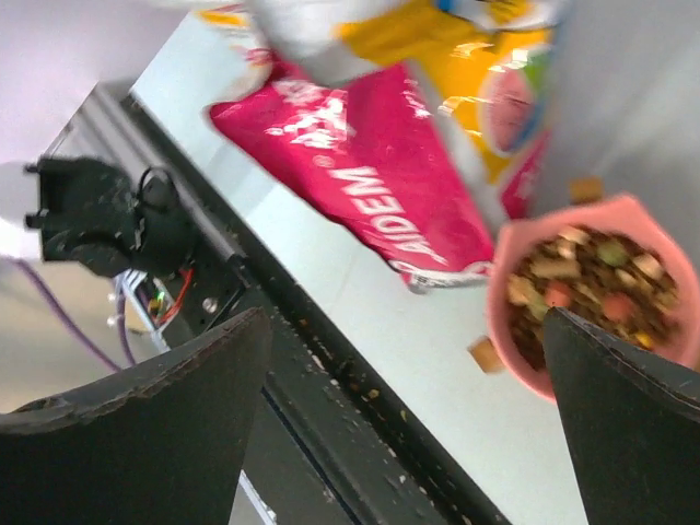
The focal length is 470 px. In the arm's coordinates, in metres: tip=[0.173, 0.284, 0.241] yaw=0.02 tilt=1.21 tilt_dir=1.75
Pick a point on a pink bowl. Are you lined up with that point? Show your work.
Pink bowl: at (617, 213)
Spot straight below the gripper: (509, 361)
Gap right in the picture ≈ 0.074 m
Gap up in the picture ≈ 0.086 m
Picture right, in the arm's axes = (cos(yaw), sin(yaw)) = (cos(0.02), sin(0.02)) = (1.000, 0.020)
Picture up, in the arm's axes = (-sin(yaw), cos(yaw)) = (-0.020, 1.000)
Move = gap right × picture right + gap up × picture up = 0.074 × (1.000, 0.020) + 0.086 × (-0.020, 1.000) = (0.072, 0.087) m
Goal = tip + move = (0.173, 0.284) + (0.072, 0.087) = (0.245, 0.371) m
Length of the move = √(0.072² + 0.087²) = 0.113 m
Lined up (within 0.02 m)? 0.113 ≥ 0.02, so no
